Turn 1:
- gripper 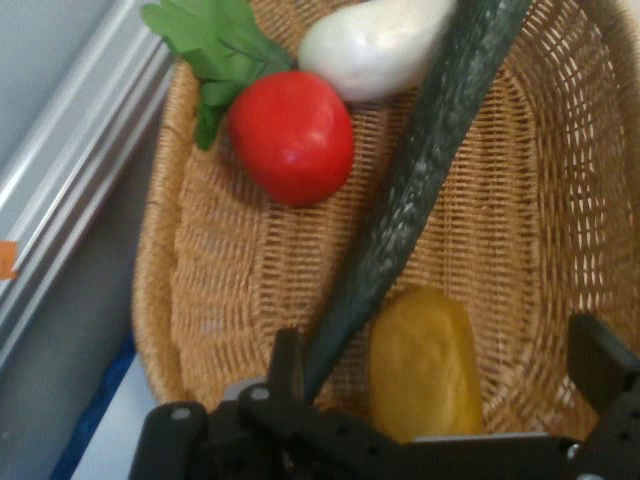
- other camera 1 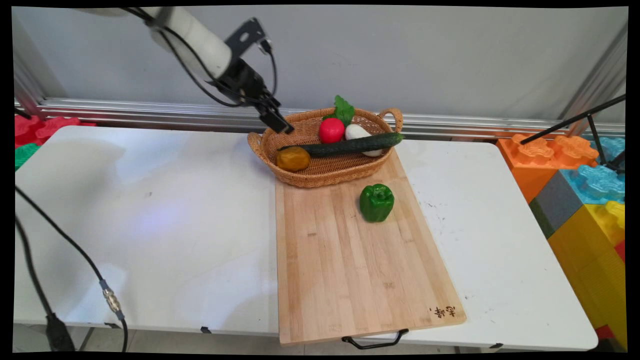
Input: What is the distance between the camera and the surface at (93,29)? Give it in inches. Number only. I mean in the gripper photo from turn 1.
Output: 17.3
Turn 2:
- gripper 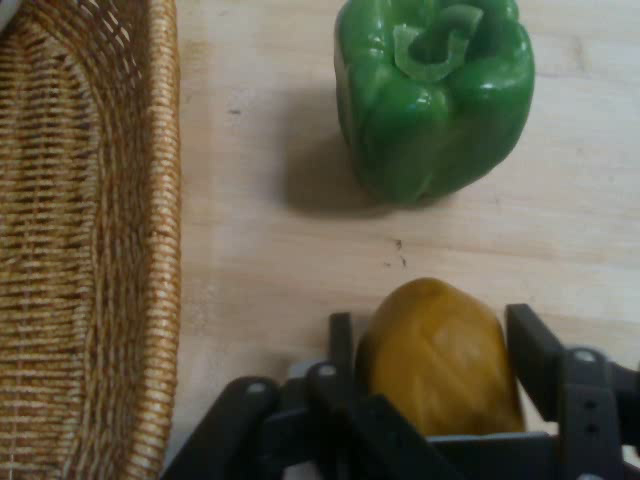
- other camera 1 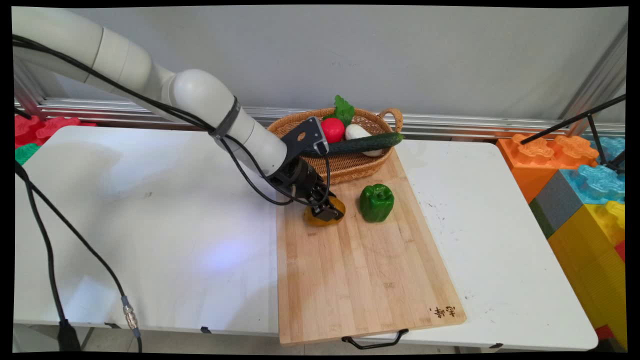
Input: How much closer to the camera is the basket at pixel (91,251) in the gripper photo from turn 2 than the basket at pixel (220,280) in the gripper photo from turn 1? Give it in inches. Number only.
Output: 4.4
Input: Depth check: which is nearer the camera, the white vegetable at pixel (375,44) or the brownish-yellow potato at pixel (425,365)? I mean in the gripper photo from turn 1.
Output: brownish-yellow potato
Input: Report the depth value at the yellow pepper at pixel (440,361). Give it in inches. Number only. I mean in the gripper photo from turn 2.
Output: 6.1
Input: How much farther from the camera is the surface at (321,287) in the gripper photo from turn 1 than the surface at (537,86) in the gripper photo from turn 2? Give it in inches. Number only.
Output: 2.8
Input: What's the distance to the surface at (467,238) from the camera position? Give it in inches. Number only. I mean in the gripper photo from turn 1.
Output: 14.4
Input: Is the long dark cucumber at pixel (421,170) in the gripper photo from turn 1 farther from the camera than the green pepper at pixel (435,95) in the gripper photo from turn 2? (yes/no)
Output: Yes.
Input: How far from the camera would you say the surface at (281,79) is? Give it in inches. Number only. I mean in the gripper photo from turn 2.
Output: 11.4
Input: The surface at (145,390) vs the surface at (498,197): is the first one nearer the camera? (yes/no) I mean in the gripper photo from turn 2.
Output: Yes.
